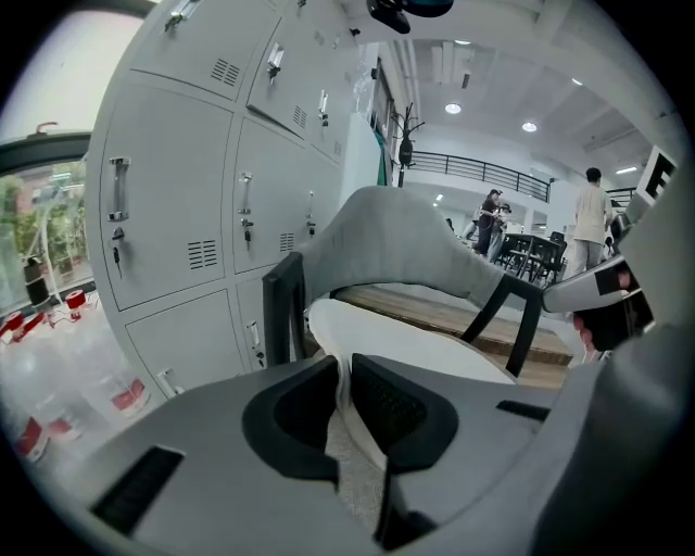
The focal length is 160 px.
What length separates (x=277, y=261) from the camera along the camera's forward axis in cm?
53.6

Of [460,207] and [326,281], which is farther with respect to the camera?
[460,207]

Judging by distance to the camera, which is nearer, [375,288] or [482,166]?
[375,288]

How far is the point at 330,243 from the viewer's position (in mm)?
332

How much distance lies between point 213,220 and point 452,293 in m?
0.649

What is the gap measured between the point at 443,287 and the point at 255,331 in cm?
61.2

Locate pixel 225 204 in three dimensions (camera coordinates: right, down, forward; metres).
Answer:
(-0.289, -0.171, 0.323)

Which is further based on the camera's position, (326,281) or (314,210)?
(314,210)

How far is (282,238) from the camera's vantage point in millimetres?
536

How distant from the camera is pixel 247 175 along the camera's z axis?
34.8 centimetres

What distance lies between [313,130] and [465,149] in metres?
6.836

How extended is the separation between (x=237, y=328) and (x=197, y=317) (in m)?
0.137

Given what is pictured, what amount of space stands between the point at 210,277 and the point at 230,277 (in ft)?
0.192

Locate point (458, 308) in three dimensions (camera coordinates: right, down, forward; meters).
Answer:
(0.851, 0.252, 1.084)

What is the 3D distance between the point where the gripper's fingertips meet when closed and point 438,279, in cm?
41.4

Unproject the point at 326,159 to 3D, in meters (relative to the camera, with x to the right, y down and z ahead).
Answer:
(-0.086, -0.507, 0.622)

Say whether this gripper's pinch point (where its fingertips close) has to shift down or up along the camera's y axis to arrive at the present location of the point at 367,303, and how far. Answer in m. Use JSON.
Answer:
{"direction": "down", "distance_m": 0.126}

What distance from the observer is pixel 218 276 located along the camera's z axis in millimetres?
353

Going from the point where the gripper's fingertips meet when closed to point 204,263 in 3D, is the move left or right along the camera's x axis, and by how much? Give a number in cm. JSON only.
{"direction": "left", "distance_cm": 33.8}

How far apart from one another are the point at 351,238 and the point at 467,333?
1.399 feet

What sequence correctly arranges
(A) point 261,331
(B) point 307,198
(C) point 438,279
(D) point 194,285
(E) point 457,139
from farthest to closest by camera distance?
(E) point 457,139
(B) point 307,198
(A) point 261,331
(C) point 438,279
(D) point 194,285

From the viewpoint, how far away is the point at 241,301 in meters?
0.434

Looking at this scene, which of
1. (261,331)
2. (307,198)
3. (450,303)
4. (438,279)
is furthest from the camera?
(450,303)

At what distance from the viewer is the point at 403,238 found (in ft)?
1.428

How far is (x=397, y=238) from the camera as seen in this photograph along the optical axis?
0.436 m

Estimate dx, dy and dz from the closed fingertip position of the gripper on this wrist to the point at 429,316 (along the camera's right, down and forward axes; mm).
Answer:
(521, 207, 849)

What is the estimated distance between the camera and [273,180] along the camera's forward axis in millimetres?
427
